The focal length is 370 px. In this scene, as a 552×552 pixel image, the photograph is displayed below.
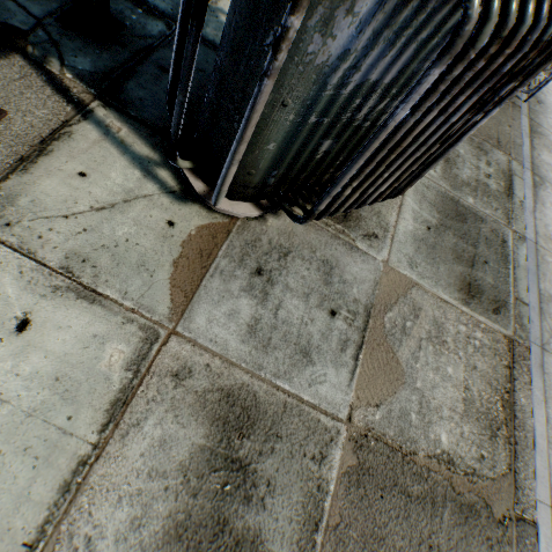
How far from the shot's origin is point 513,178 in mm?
6740

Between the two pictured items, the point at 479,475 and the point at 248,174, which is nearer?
the point at 248,174

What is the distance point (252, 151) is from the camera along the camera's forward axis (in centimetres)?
330

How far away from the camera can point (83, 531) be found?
2.60 meters

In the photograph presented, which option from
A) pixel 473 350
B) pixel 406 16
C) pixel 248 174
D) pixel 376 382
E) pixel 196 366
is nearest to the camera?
pixel 406 16

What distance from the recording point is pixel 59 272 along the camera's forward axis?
319 centimetres

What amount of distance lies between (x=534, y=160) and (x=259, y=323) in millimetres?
6872

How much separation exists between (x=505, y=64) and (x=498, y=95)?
1.69 feet

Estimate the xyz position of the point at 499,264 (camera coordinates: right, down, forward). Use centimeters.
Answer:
(325, -19, 556)

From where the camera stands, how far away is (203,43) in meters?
5.15

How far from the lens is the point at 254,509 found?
10.1ft

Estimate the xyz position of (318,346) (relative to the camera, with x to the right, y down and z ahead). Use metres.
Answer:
(0.43, 0.72, 3.88)

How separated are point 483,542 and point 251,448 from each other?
7.95 feet

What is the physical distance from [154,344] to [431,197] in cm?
451

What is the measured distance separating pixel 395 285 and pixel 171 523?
3345 mm

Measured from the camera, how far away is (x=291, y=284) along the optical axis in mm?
4053

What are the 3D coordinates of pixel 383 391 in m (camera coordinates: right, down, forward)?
(1.10, 1.18, 3.95)

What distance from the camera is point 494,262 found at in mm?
5540

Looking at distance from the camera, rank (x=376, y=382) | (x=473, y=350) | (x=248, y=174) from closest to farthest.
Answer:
1. (x=248, y=174)
2. (x=376, y=382)
3. (x=473, y=350)

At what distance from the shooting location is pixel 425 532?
11.6 ft

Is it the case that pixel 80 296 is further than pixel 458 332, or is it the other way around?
pixel 458 332

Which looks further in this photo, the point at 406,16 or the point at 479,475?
the point at 479,475

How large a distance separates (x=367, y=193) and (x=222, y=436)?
2.69 meters
